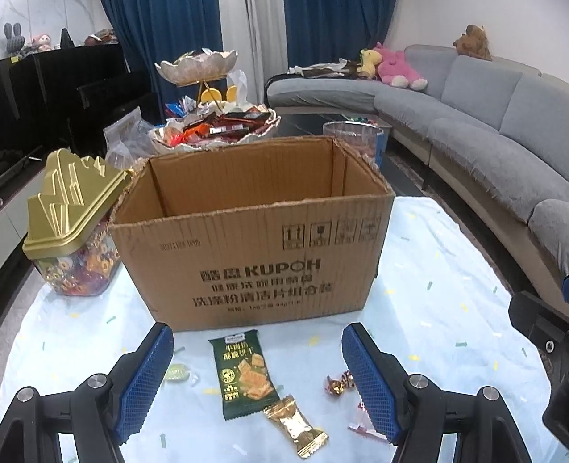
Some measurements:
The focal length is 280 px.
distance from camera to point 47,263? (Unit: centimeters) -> 27.0 centimeters
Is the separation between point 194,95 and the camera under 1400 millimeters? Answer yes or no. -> No
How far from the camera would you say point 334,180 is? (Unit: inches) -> 13.5 inches
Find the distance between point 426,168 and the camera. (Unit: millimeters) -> 1332 millimeters
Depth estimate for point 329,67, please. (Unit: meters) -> 1.953 meters
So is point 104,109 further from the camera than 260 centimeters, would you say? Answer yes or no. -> No
